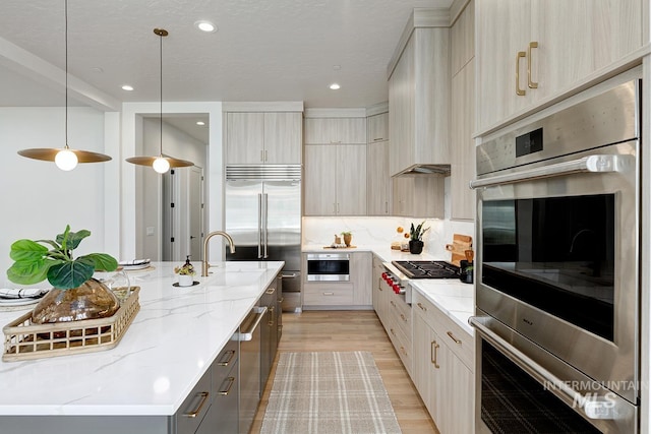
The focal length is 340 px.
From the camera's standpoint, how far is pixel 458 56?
2375 mm

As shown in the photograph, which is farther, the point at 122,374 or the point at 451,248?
the point at 451,248

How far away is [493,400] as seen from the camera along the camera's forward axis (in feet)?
4.14

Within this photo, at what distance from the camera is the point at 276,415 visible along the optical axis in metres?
2.27

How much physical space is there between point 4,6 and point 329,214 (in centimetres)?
377

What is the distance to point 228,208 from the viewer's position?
14.9ft

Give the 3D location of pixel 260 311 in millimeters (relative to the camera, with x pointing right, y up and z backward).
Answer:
(-418, -612, -2168)

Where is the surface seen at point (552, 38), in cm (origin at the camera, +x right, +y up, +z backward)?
(63, 49, -93)

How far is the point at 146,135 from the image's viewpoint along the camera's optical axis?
4977 mm

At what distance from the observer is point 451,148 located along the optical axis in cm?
255

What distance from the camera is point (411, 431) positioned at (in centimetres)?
210

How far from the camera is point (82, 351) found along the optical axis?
3.72 ft

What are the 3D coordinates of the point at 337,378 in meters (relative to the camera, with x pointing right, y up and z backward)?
(0.10, -1.33, -2.76)

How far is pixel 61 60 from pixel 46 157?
1.71 metres

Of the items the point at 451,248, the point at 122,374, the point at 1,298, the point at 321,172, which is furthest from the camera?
the point at 321,172

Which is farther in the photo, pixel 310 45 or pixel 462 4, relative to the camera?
pixel 310 45

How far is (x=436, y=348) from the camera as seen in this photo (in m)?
1.93

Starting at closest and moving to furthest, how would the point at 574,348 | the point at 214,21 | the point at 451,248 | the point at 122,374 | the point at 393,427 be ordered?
the point at 574,348
the point at 122,374
the point at 393,427
the point at 214,21
the point at 451,248

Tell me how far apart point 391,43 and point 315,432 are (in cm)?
309

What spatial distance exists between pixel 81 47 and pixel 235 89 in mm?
1530

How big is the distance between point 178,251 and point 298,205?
2964 mm

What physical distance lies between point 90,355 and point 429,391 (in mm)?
1821

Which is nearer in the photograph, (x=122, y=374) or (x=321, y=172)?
(x=122, y=374)
